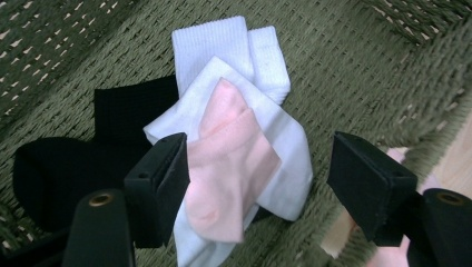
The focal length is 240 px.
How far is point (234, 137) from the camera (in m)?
0.175
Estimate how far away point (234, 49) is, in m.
0.216
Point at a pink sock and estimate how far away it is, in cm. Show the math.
Position in the image: (233, 158)
Edges: (196, 230), (253, 114)
Size in pixels = √((253 - 196)² + (230 - 114)²) = 129 px
Actual size ≈ 9.5 cm
Distance = focal length × actual size / size in pixels = 240 × 9.5 / 129 = 17.7 cm
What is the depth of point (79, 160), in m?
0.193
